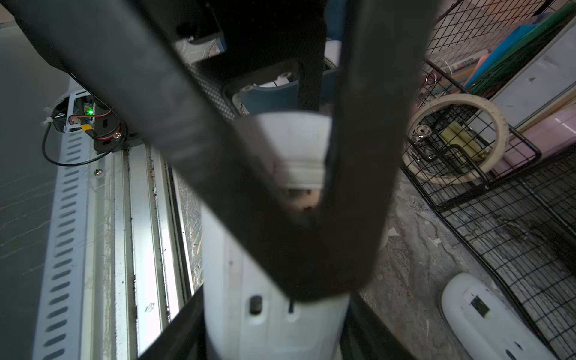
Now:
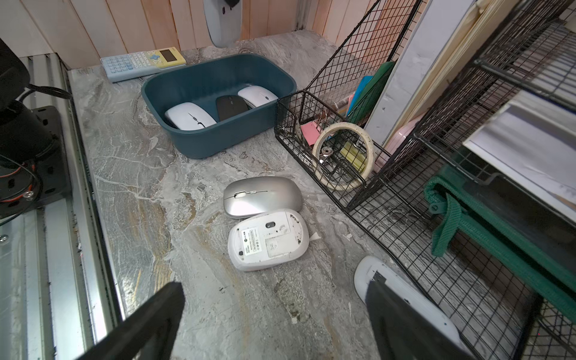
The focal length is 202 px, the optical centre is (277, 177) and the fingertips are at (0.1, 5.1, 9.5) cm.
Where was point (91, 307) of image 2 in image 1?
[163, 248]
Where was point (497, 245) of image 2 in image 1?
out of view
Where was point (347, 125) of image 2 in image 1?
[470, 98]
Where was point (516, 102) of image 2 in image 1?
out of view
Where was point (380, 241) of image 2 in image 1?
[485, 259]
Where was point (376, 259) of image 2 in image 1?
[477, 281]
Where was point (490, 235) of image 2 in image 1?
out of view
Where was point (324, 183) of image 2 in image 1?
[412, 170]
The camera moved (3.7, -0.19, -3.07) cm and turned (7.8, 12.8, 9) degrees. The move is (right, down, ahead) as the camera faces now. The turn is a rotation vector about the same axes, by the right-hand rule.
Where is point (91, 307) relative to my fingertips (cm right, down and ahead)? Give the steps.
Same point in image 1: (163, 248)
Lens distortion: small, but non-square pixels can throw off triangulation
Depth by eye ≈ 21.0 cm
Right of the camera ≈ -19.4 cm
Down from the camera ≈ 12.6 cm
From the fingertips = (right, down, depth) − fingertips = (-19.4, 12.6, 21.0) − (0.1, 5.1, 9.5) = (-19.5, 7.5, 11.5) cm
Between the fingers? no
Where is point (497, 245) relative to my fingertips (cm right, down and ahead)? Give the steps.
Same point in image 1: out of view, so can't triangulate
Depth by eye ≈ 18.4 cm
Right of the camera ≈ 20.2 cm
Down from the camera ≈ 5.8 cm
From the fingertips = (right, down, depth) − fingertips = (20.2, 5.8, 18.4) − (0.1, 5.1, 9.5) = (20.1, 0.7, 8.9) cm
Between the fingers? no
